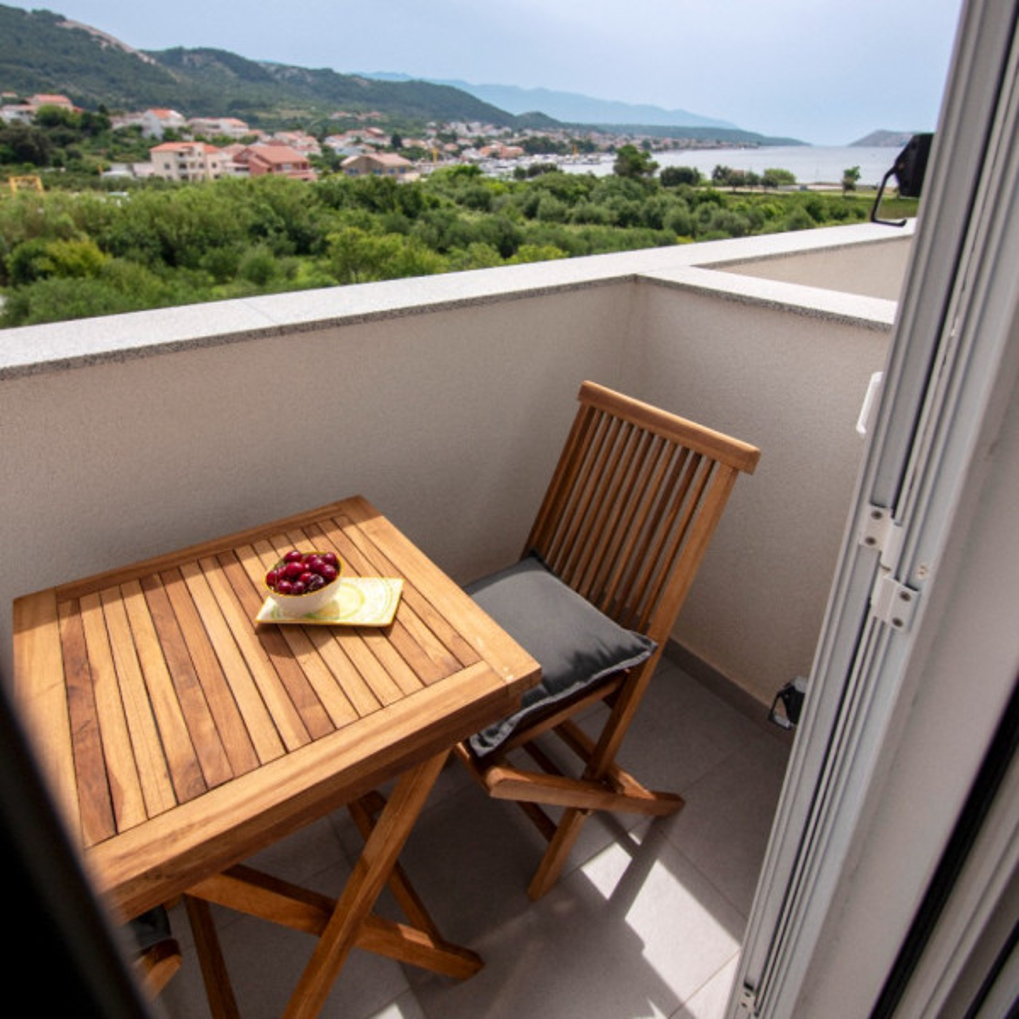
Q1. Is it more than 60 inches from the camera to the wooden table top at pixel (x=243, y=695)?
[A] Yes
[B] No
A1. [B] No

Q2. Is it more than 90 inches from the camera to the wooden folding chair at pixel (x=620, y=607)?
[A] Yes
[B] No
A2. [B] No

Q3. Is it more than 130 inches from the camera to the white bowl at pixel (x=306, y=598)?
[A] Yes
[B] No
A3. [B] No

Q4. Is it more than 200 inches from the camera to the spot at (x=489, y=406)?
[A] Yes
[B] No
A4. [B] No

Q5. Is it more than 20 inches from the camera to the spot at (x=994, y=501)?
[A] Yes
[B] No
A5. [A] Yes

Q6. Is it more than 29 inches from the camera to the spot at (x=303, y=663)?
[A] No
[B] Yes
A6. [B] Yes

